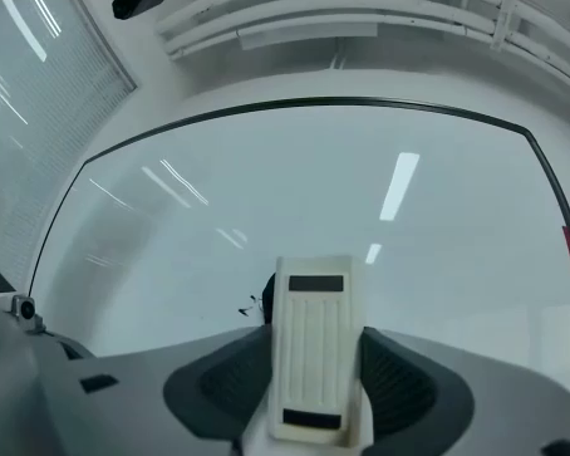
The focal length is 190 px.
1. Compare the depth of pixel [377, 199] and the eraser at [315, 342]; which is closer to the camera?
Of pixel [377, 199] and the eraser at [315, 342], the one in front from the camera's view is the eraser at [315, 342].
2. Now find how far the eraser at [315, 342] is from pixel [198, 182]. [inches]
The straight-line distance between pixel [198, 182] and the eraser at [315, 342] is 8.9 in.
3. please estimate depth for pixel [348, 381]
[inches]
Relative to the camera, pixel [348, 381] sits at a depth of 3.0 in.
4. How far from the camera would you say pixel [198, 182] is? [inches]
In camera coordinates, pixel [198, 182] has a depth of 9.3 in.
5. What is the distance between the camera and pixel [285, 403]? [inches]
The distance between the lens and pixel [285, 403] is 3.2 in.
